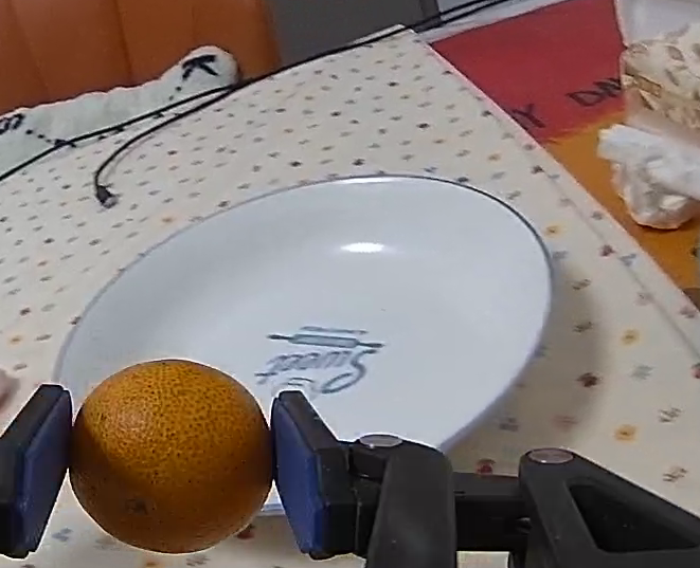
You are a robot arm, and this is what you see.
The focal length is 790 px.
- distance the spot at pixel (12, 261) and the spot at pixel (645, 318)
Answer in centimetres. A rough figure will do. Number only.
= 40
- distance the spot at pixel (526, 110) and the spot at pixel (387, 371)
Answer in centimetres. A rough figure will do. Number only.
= 25
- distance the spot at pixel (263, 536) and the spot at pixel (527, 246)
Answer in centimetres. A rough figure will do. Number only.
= 15
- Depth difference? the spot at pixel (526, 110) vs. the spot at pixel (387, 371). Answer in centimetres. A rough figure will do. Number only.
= 18
